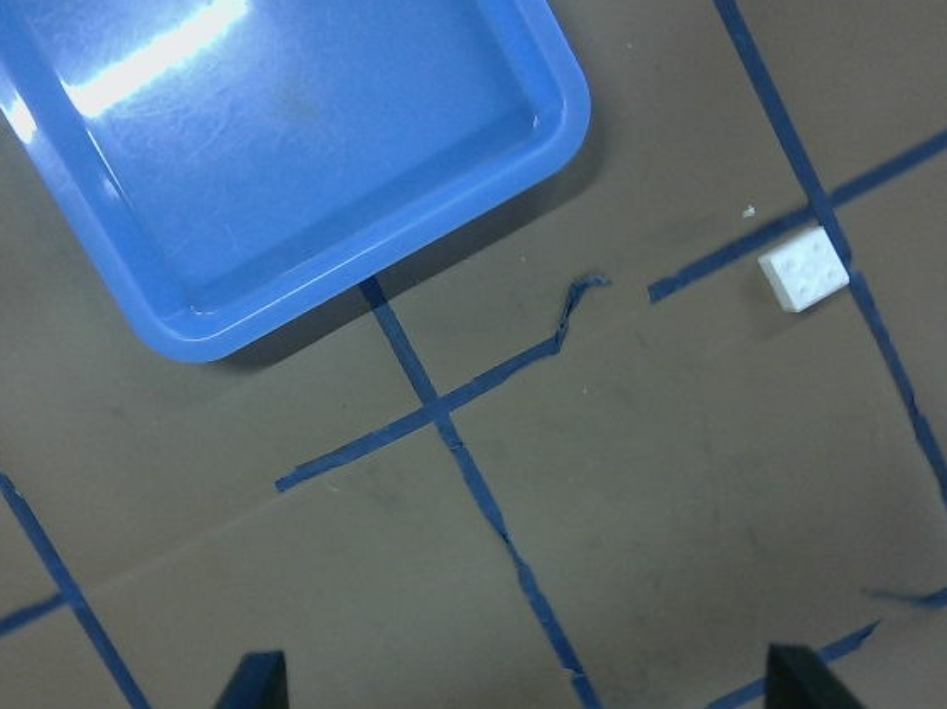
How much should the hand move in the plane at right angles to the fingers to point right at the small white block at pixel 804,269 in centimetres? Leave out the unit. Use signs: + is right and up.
[16.5, 8.9]

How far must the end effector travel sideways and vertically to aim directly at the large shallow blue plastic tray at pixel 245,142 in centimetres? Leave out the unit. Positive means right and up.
[-13.1, 15.7]

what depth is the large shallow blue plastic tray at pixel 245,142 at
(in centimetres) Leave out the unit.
42.3

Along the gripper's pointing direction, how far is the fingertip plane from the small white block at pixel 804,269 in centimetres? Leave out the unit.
26.2

